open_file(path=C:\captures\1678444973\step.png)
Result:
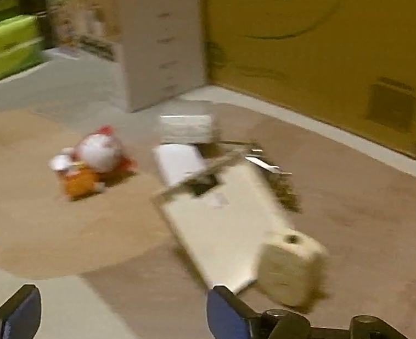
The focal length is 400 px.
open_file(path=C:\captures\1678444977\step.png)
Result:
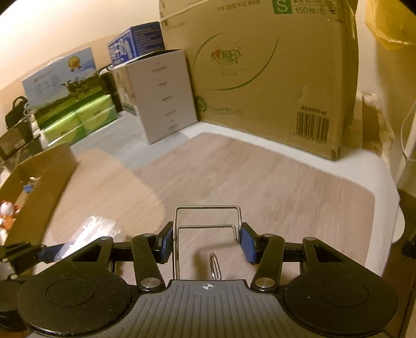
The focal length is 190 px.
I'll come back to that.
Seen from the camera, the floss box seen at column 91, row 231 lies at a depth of 18 centimeters.
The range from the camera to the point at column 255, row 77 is 28 centimeters.
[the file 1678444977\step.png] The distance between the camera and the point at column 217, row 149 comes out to 34 centimeters.
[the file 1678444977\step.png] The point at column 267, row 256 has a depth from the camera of 8 centimeters.
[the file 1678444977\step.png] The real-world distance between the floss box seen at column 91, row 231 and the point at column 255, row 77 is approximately 32 centimeters.
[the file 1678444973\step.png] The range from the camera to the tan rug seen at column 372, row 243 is 32 centimeters.
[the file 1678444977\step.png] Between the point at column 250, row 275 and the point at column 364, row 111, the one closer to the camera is the point at column 250, row 275.
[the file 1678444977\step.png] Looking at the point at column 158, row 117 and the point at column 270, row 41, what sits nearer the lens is the point at column 270, row 41.
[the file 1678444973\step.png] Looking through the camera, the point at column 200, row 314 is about 27 centimeters away.
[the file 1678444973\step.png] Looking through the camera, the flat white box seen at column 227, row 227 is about 30 centimeters away.
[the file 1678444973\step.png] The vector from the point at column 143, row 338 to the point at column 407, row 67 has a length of 36 centimeters.
